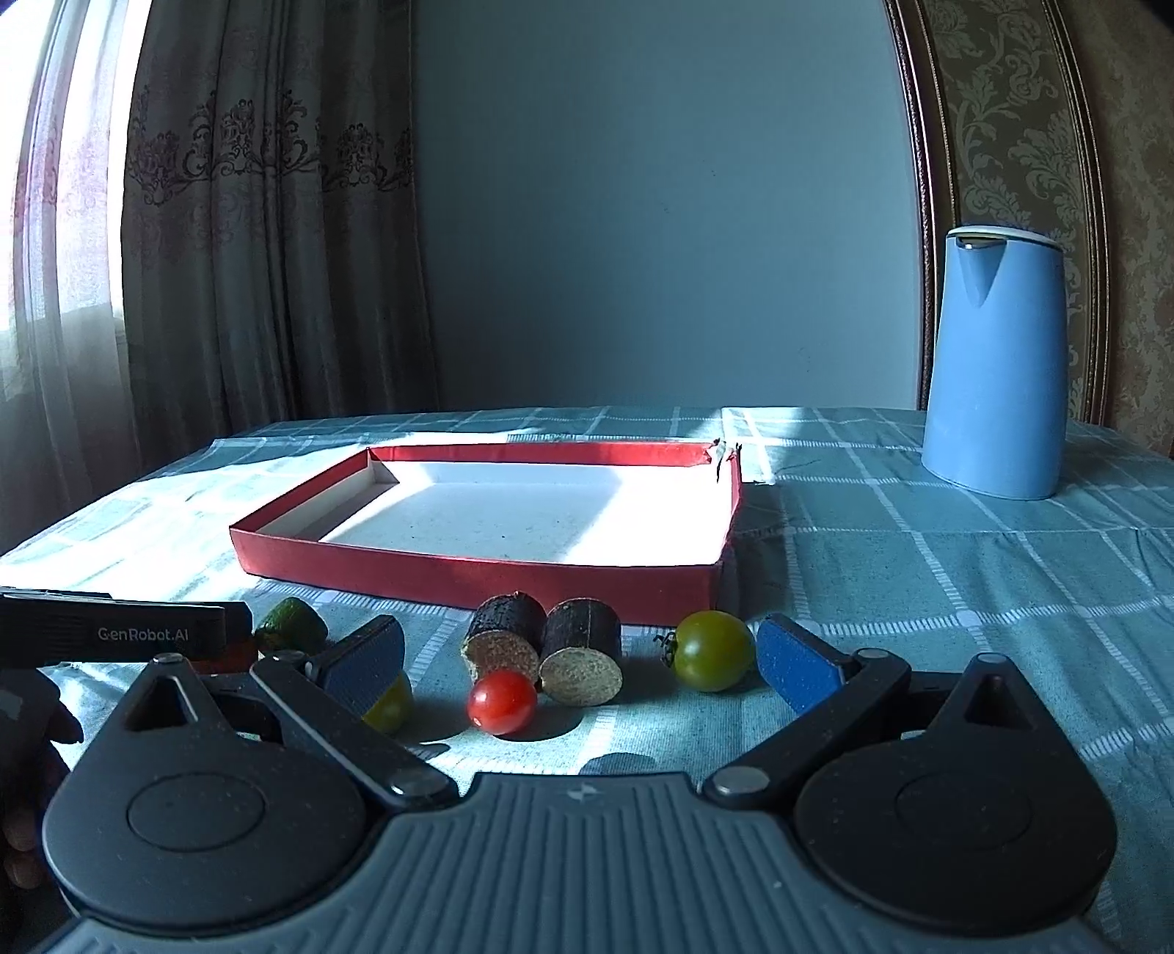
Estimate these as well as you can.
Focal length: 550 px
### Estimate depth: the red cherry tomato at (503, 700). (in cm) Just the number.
19.7

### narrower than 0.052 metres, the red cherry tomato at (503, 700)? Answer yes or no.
Yes

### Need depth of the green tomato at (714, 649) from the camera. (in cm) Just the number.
20.6

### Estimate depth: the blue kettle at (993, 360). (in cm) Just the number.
35.5

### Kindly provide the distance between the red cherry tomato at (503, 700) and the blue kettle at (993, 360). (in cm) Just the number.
44.7

